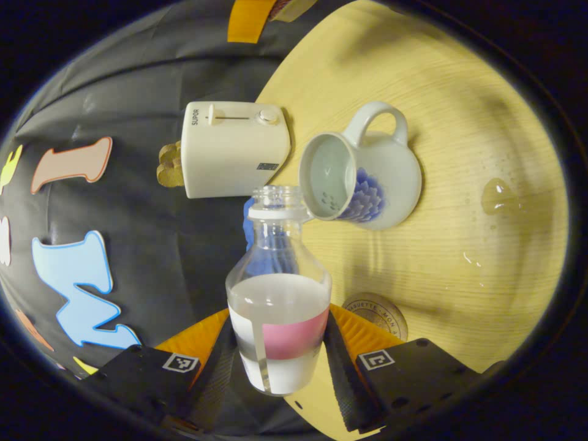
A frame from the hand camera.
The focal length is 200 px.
Would you say the surface at 117,299 is behind the surface at 244,339, depth-wise, from the camera's view? Reply YES or NO.
YES
Would you say the surface at 289,324 is behind the surface at 397,134, depth-wise, from the camera's view? Reply YES or NO.
NO
Would you say the open white-and-blue teapot located at 365,177 is behind the surface at 177,326, depth-wise, from the camera's view? Reply YES or NO.
NO
Would you say the surface at 264,132 is behind the surface at 357,184, depth-wise, from the camera's view? Reply YES or NO.
YES
